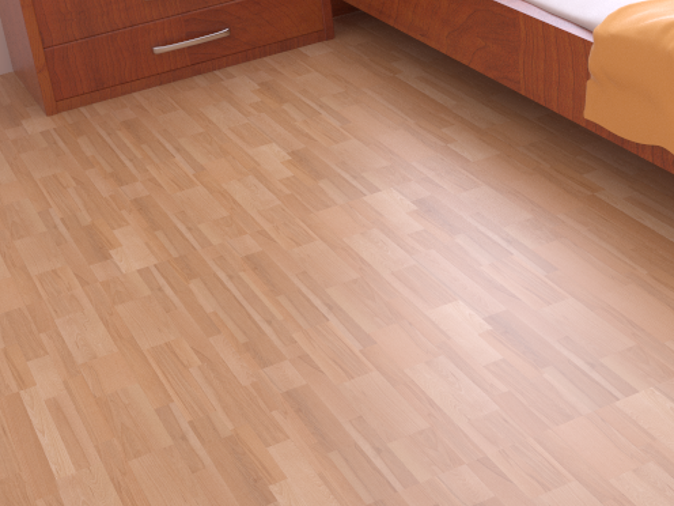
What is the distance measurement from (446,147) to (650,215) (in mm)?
515

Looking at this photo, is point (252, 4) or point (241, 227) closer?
point (241, 227)

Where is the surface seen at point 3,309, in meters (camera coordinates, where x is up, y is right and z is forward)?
(-0.10, -0.61, 2.20)

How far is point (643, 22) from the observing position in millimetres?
2175

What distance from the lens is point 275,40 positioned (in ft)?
10.5

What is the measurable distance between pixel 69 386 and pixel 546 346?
77 centimetres

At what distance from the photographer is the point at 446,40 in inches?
110

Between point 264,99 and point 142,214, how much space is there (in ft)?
1.97

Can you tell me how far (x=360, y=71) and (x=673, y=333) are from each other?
1.36m

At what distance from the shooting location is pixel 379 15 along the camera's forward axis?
10.1 ft

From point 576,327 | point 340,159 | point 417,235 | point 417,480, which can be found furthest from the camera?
point 340,159

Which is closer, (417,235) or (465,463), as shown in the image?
(465,463)

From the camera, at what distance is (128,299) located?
2.18 m

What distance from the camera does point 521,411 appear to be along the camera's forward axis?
178 cm

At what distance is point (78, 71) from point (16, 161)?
338 millimetres

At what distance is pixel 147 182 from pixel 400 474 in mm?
1137

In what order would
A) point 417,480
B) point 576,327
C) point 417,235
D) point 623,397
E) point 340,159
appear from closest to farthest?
point 417,480 → point 623,397 → point 576,327 → point 417,235 → point 340,159

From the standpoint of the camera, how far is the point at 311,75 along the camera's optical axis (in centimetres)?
306

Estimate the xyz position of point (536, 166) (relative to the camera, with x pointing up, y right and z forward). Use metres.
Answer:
(0.18, 0.41, 2.47)

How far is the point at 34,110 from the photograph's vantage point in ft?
10.0

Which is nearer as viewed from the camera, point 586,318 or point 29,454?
point 29,454

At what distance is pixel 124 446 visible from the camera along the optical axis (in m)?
1.81

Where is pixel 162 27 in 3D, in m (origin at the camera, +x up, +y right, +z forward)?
(0.58, -0.45, 3.05)
